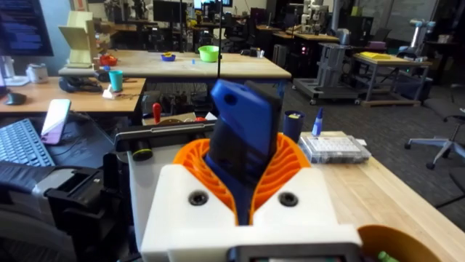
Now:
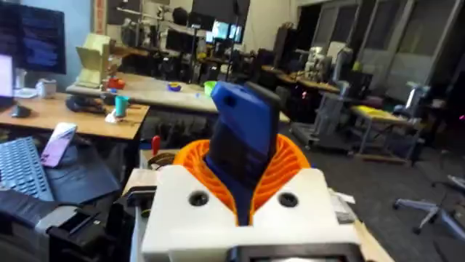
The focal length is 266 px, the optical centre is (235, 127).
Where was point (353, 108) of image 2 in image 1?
[356, 56]
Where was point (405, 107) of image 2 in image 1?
[410, 47]
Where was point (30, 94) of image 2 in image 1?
[22, 81]
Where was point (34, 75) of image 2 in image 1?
[21, 61]
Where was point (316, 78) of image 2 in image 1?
[314, 29]
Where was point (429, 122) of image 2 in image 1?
[436, 60]
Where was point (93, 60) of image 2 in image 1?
[79, 39]
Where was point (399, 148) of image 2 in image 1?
[407, 90]
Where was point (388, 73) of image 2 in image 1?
[389, 15]
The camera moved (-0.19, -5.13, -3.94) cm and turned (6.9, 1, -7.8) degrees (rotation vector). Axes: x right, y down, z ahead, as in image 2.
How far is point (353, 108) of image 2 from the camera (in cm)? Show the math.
Same point in image 1: (356, 56)
Lens distortion: small
With the camera's turn undone = (356, 56) rotated by (-6.9, -1, 7.8) degrees = (354, 106)
Parallax in y = 106 - 108 = -2 px, too small to triangulate
Depth ≈ 411.1 cm
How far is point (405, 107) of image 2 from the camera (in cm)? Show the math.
Same point in image 1: (410, 47)
Lens distortion: small
With the camera's turn undone = (410, 47) rotated by (-6.9, -1, 7.8) degrees = (406, 105)
Parallax in y = 105 - 107 = -2 px, too small to triangulate
Depth ≈ 429.2 cm
